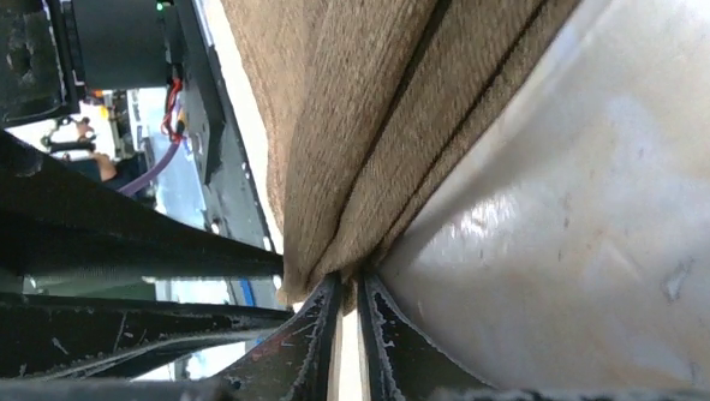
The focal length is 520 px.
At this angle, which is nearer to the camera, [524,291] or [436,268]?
[524,291]

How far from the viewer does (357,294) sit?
5.55 inches

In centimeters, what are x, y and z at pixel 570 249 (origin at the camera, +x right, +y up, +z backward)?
(3.3, -0.7, -7.9)

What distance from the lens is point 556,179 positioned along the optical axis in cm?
7.9

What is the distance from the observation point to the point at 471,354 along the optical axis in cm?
10.8

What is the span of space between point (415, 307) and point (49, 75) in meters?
0.283

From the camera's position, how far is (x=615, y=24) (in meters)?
0.065

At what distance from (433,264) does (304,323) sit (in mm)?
32

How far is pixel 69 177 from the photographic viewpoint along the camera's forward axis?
0.368 feet

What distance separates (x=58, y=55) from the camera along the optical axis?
12.40 inches

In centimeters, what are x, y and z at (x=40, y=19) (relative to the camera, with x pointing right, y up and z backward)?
(-17.9, 10.3, -29.9)

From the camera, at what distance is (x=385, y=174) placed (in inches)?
4.52

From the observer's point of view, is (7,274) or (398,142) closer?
(398,142)

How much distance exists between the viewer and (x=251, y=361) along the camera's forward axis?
0.276 ft

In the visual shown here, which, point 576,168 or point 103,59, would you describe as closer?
point 576,168

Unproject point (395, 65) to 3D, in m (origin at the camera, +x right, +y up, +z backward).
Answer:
(0.008, 0.025, -0.099)

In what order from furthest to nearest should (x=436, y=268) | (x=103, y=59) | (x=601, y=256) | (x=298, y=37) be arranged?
(x=103, y=59) > (x=298, y=37) > (x=436, y=268) > (x=601, y=256)

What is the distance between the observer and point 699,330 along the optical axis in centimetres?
6.2

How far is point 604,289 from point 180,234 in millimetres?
96

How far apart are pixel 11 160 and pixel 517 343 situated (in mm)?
104

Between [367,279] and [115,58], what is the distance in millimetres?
266

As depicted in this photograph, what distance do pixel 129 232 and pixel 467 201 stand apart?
0.076 meters

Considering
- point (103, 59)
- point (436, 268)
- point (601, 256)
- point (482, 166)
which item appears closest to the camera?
point (601, 256)
